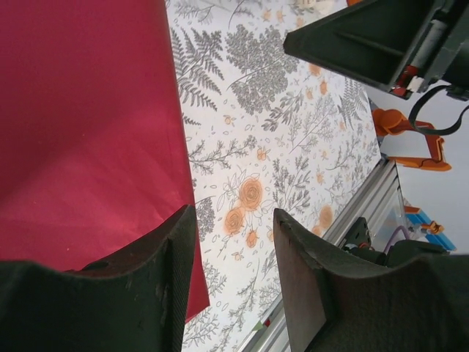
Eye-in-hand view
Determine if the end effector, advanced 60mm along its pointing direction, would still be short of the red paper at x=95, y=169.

No

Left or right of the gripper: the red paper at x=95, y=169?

Left

